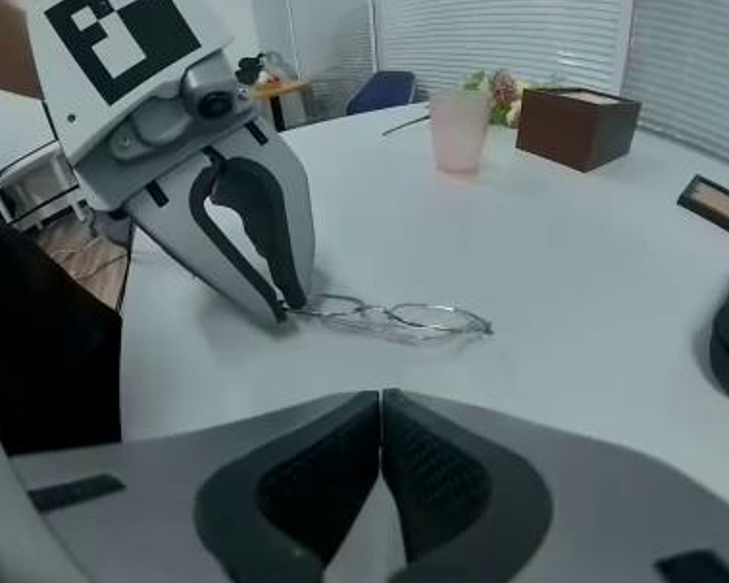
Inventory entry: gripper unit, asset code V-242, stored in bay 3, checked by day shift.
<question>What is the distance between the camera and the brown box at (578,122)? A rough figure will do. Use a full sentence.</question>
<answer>The estimated depth of the brown box at (578,122) from the camera is 11 inches.</answer>
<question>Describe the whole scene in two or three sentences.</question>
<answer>A white table stands in a room with blinds over the windows, and several objects, including a cup, a box and some flowers, rest on it. A second gripper with a black and white marker reaches in from the left and touches a pair of thin-framed glasses. The dark fingertips of the camera's own gripper are visible at the bottom.</answer>
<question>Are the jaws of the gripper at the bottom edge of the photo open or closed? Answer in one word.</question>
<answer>Closed</answer>
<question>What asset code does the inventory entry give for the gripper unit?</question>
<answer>The asset code given for the gripper unit is V-242.</answer>
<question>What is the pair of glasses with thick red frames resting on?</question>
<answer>The frames are thin and silvery; they're on the white table.</answer>
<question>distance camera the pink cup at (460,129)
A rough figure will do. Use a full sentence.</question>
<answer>From where the picture was taken, the pink cup at (460,129) is about 12 inches away.</answer>
